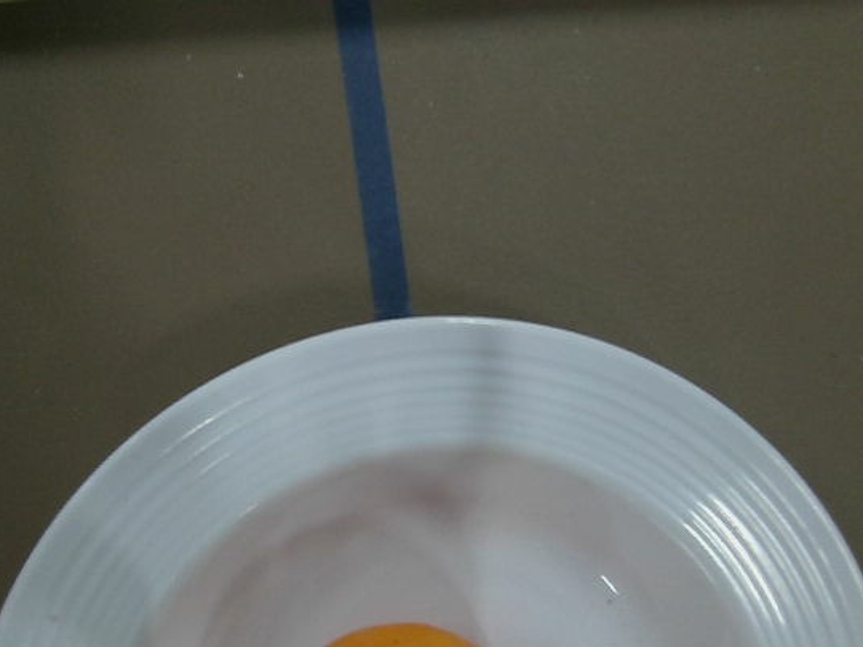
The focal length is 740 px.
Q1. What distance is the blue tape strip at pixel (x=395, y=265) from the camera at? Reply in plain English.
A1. Looks like 20.2 cm.

